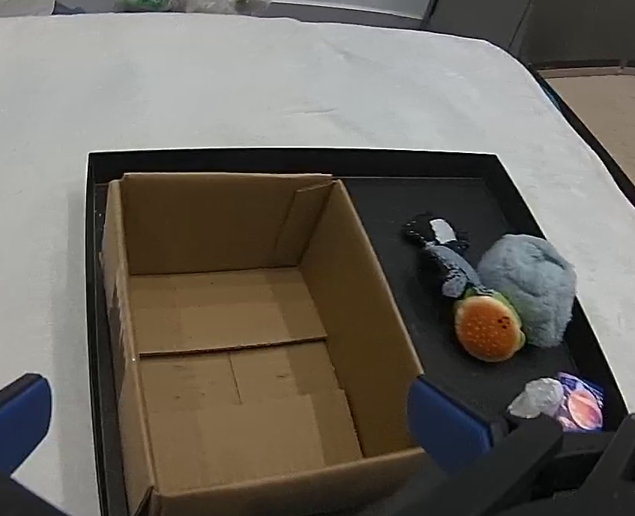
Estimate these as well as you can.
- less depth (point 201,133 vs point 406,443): Point 406,443.
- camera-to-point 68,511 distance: 11.1 inches.
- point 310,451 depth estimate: 13.2 inches.
